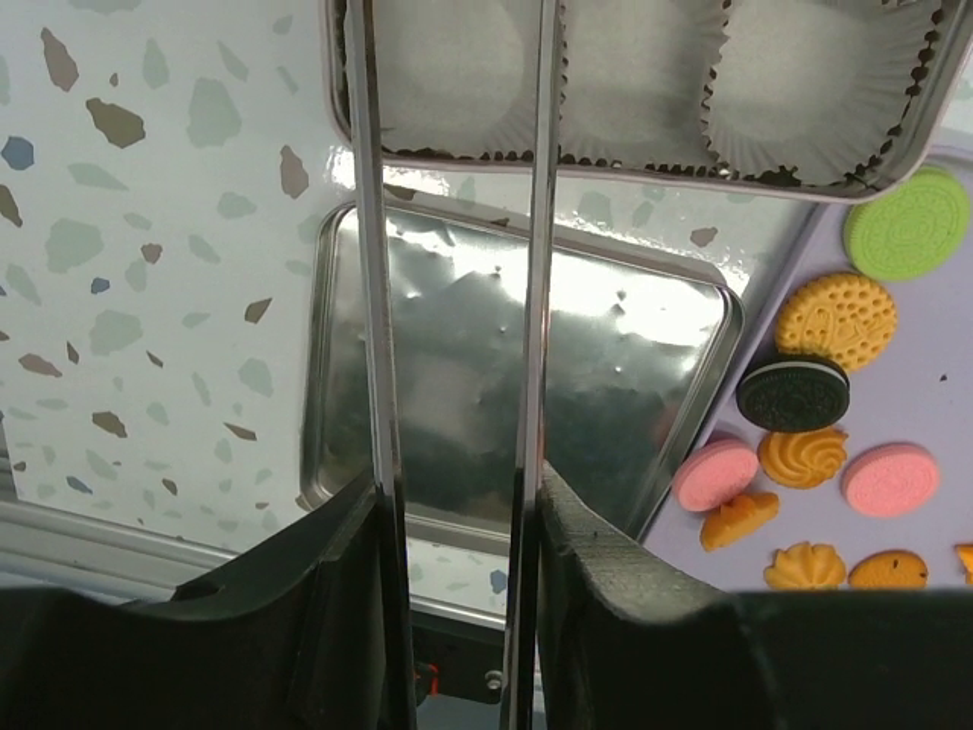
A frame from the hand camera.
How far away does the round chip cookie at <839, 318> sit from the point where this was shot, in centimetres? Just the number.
25.0
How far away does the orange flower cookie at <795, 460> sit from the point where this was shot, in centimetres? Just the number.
28.6
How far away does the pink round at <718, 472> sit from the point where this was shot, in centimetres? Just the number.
28.9
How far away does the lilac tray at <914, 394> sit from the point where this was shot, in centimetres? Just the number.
27.8
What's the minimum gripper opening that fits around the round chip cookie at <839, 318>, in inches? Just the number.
1.9
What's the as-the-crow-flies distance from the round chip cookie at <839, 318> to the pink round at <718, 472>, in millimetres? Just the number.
90
